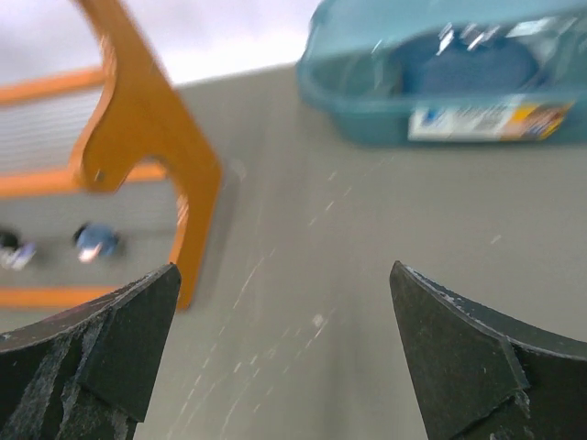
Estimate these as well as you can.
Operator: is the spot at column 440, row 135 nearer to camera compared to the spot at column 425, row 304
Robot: no
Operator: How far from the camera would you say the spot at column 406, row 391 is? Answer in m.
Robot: 0.269
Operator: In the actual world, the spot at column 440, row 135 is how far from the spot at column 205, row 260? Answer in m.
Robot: 0.273
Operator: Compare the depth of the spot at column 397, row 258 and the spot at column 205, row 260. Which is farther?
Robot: spot at column 205, row 260
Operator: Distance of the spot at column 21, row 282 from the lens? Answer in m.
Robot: 0.425
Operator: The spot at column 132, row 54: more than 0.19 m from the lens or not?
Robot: yes
